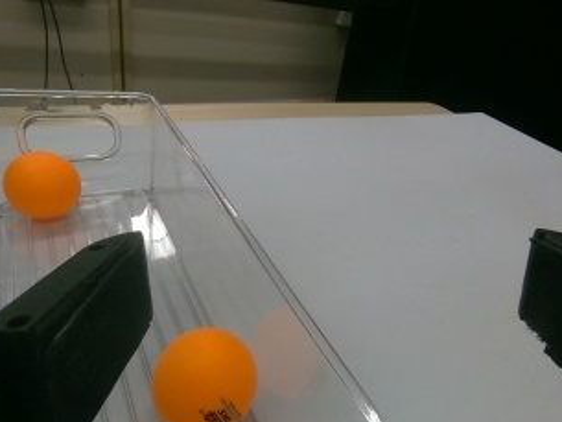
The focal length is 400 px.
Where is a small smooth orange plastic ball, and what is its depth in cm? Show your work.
Position in the image: (203, 386)
Opposite edges: (153, 383), (257, 383)
Size in the image = 257 - 153 = 104 px
Real size ≈ 3.8 cm
Depth = focal length × real size / size in the image = 400 × 3.8 / 104 = 14.6 cm
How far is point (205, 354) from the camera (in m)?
0.147
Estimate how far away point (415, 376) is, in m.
0.211
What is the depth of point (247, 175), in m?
0.347
